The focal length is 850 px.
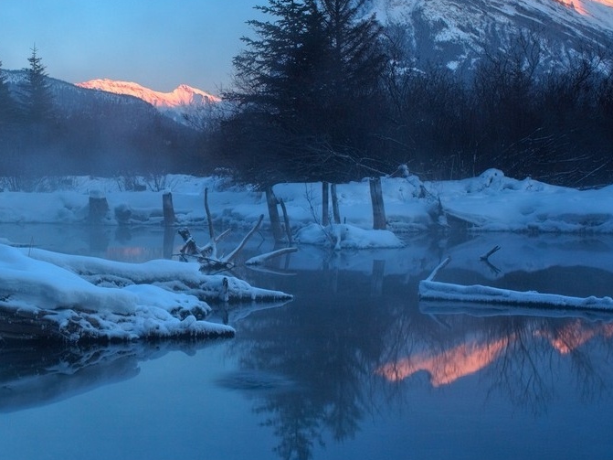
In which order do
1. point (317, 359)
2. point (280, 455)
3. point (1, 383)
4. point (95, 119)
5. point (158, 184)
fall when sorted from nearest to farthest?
point (280, 455) < point (1, 383) < point (317, 359) < point (158, 184) < point (95, 119)

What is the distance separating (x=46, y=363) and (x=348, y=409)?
2.77 meters

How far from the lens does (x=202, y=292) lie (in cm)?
1081

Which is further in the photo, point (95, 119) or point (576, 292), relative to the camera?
point (95, 119)

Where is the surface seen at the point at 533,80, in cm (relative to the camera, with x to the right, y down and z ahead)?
(1368, -923, 5472)

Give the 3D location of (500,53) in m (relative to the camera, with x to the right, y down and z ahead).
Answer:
(13.42, -12.56, 62.56)

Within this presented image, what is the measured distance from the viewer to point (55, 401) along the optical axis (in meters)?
6.01

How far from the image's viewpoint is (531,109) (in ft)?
139

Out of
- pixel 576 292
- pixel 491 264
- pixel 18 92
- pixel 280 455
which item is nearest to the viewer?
pixel 280 455

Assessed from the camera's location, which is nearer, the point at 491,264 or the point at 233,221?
the point at 491,264

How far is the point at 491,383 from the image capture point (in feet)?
22.9

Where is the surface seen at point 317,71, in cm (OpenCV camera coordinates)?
(28, -461, 2494)

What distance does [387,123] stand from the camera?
30.4m

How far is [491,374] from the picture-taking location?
729 centimetres

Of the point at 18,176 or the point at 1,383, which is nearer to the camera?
the point at 1,383

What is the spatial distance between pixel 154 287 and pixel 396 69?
40.7 meters

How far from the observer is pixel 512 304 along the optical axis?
1094 cm

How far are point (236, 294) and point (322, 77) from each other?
15016 mm

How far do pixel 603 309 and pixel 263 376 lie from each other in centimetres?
494

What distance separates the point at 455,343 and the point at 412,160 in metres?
27.7

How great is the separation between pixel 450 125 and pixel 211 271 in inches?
1141

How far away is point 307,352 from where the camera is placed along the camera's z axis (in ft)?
26.5

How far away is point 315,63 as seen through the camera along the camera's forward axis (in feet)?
81.9
